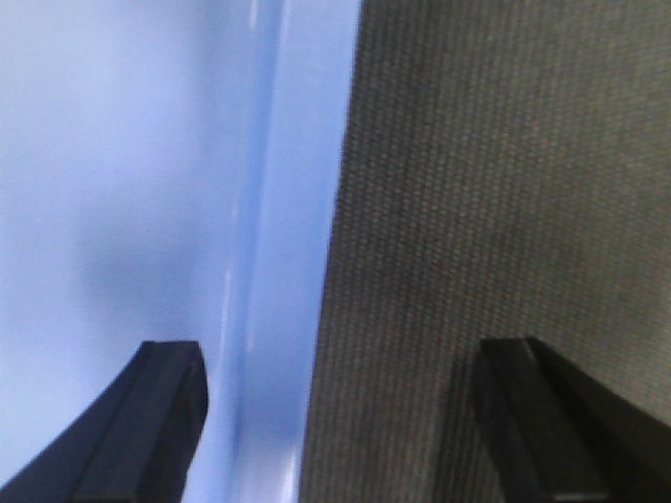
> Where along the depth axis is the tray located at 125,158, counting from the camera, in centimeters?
Approx. 12 centimeters
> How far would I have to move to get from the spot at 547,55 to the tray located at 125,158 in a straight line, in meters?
Approx. 0.10 meters
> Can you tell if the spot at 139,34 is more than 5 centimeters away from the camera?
Yes
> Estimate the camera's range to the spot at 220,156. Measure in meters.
Approx. 0.12 meters
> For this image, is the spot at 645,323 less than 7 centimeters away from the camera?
No
